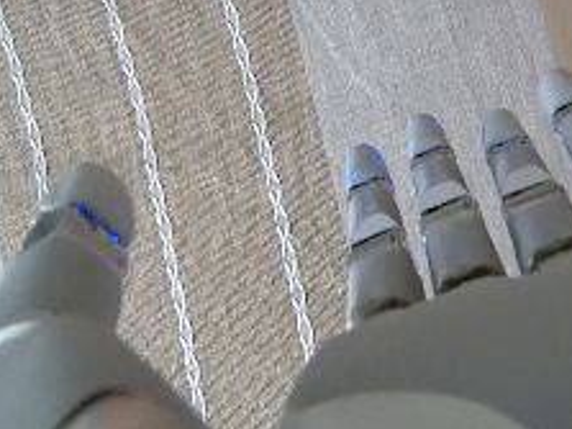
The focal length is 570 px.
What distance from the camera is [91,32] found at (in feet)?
1.866

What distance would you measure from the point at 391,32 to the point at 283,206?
0.175 m

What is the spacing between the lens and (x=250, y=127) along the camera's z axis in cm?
53.3

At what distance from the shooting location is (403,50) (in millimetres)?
492

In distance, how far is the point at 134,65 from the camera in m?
0.559

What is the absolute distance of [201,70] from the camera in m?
0.542

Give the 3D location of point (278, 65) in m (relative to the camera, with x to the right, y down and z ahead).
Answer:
(-0.004, -0.127, 0.523)

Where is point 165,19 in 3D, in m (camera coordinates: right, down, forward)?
(-0.108, -0.170, 0.548)

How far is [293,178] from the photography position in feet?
1.721

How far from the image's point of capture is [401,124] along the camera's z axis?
1.628 ft

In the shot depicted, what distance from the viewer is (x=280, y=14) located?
51.9cm

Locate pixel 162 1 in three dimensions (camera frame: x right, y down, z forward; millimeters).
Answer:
(-111, -186, 548)

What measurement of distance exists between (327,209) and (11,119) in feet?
1.035

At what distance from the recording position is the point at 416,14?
487 mm
